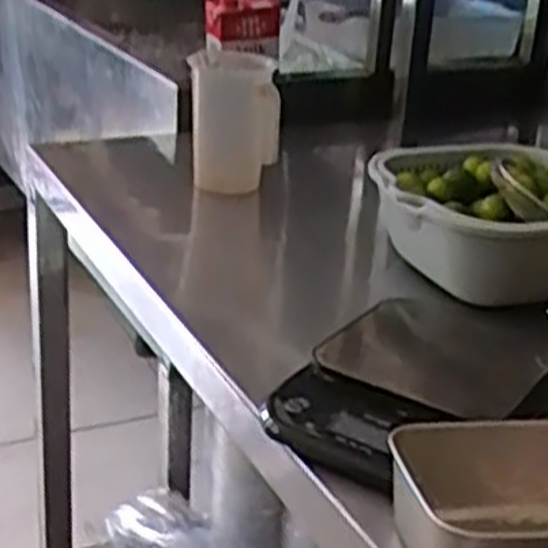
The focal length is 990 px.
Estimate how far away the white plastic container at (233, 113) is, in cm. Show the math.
Endpoints: (232, 50), (240, 194)
True size ≈ 15.5 cm
Apparent size = √((240 − 232)² + (194 − 50)²) = 144 px
Distance from the camera = focal length × true size / apparent size = 990 × 15.5 / 144 = 106.6 cm
